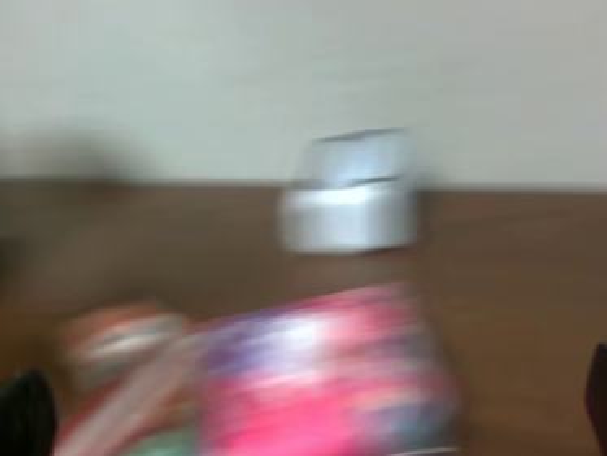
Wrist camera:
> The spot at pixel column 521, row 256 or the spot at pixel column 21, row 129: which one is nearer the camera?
the spot at pixel column 521, row 256
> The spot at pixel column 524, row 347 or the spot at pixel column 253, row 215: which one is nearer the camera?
the spot at pixel column 524, row 347
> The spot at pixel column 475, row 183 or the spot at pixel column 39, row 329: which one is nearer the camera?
the spot at pixel column 39, row 329
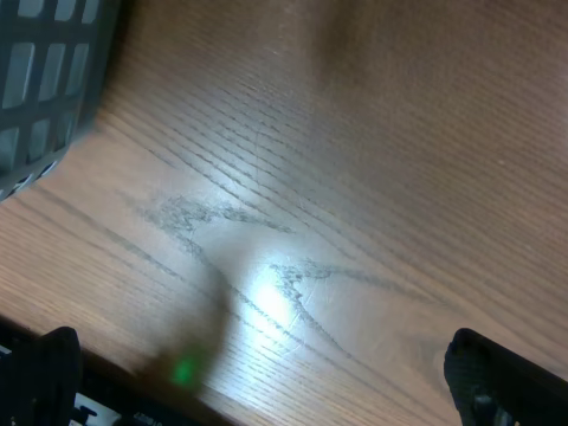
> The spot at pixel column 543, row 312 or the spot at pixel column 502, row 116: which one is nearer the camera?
the spot at pixel column 502, row 116
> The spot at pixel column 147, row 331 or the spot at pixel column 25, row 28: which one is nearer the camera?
the spot at pixel column 25, row 28
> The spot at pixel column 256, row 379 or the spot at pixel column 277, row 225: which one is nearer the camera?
the spot at pixel column 277, row 225
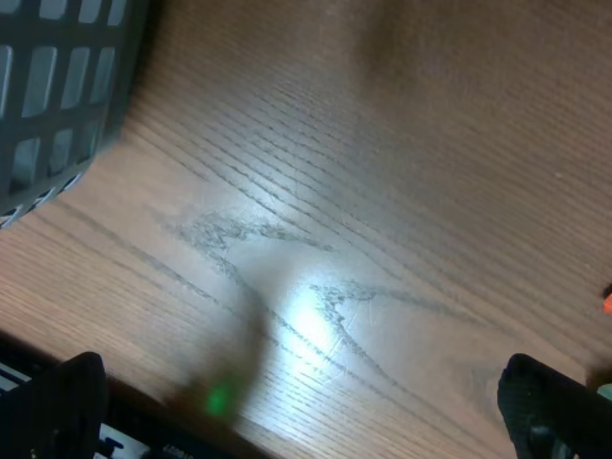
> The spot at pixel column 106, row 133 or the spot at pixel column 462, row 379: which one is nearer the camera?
the spot at pixel column 106, row 133
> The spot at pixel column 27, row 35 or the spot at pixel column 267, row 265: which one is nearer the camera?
the spot at pixel column 27, row 35
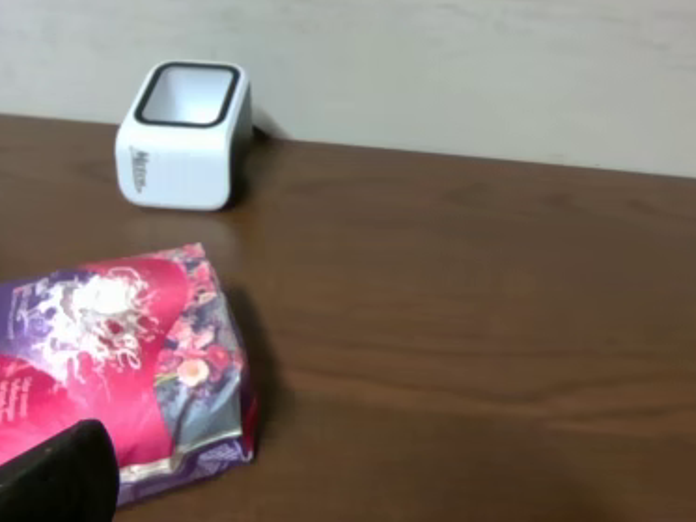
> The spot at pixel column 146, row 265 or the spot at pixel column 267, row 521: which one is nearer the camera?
the spot at pixel column 267, row 521
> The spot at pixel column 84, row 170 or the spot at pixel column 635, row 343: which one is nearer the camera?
the spot at pixel column 635, row 343
